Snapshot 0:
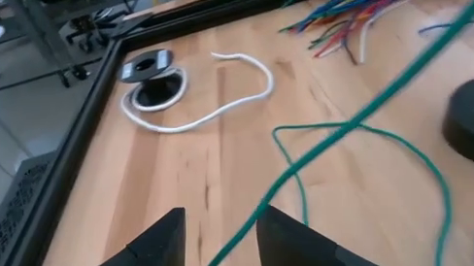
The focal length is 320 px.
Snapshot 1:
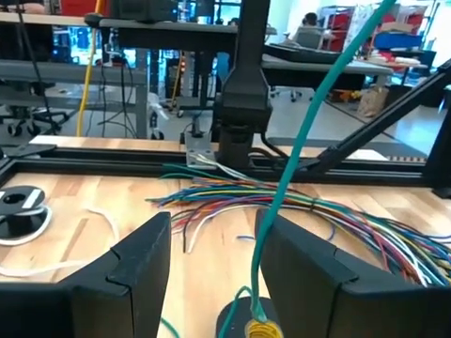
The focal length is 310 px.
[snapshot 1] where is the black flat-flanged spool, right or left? left
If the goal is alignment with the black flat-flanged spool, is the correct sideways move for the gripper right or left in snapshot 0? right
